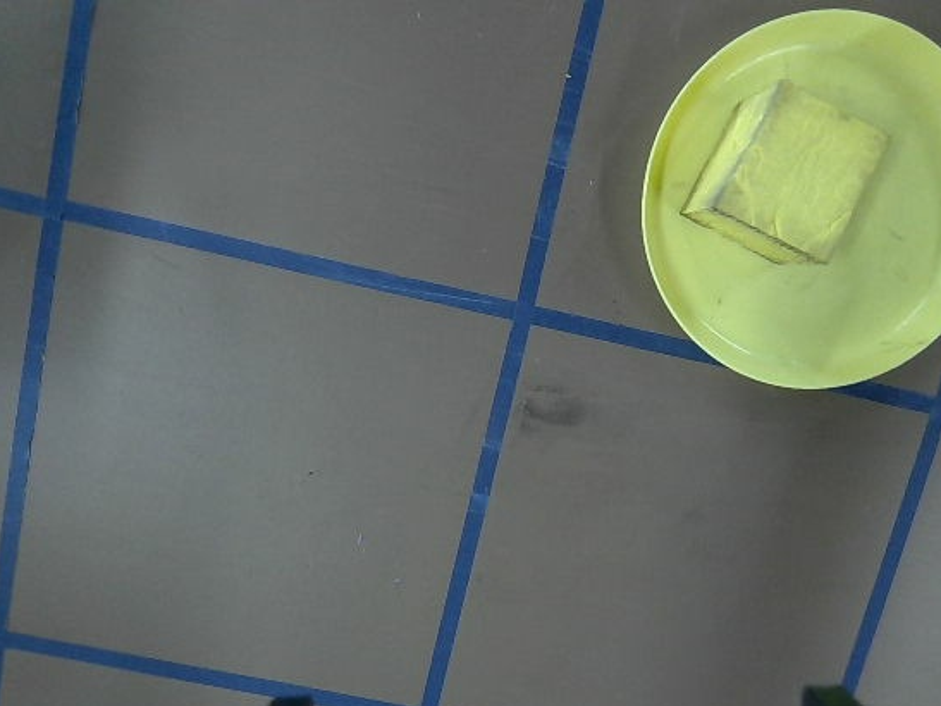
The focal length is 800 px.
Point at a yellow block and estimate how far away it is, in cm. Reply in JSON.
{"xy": [785, 169], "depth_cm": 35.1}
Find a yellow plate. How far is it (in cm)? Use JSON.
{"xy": [900, 310], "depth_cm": 42.3}
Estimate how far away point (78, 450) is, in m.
0.42
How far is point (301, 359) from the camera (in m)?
0.42
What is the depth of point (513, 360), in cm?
42.4
